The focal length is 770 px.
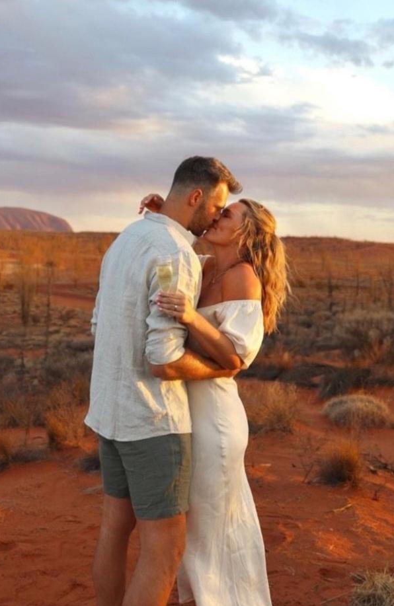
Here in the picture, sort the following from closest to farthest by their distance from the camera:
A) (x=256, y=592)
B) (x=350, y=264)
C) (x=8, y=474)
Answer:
(x=256, y=592)
(x=8, y=474)
(x=350, y=264)

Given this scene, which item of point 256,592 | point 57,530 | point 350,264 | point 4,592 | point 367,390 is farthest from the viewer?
point 350,264

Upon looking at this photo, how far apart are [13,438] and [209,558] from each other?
573 cm

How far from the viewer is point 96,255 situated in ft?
147

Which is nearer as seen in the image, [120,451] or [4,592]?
[120,451]

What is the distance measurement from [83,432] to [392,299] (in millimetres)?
20126

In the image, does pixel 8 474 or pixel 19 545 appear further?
pixel 8 474

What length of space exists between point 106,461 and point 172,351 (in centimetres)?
65

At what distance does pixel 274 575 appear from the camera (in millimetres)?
4780

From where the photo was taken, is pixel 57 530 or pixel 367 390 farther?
pixel 367 390

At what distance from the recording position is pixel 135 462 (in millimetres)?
2887

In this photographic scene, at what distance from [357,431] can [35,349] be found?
32.8 feet

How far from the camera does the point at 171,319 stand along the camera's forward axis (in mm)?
2727

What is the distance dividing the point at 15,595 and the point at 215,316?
2.60m

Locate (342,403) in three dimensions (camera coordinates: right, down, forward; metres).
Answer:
(1.91, 1.32, 10.11)

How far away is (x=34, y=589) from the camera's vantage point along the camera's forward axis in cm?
470

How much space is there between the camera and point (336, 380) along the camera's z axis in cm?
1158

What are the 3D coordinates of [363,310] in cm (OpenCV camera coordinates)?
(452, 22, 2089)

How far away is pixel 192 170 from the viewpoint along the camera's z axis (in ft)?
9.56

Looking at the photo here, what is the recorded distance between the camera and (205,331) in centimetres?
282

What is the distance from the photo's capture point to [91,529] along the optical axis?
5723mm

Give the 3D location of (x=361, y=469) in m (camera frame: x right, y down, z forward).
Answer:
(1.50, 1.52, 7.01)

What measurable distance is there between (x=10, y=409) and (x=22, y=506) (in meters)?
3.26
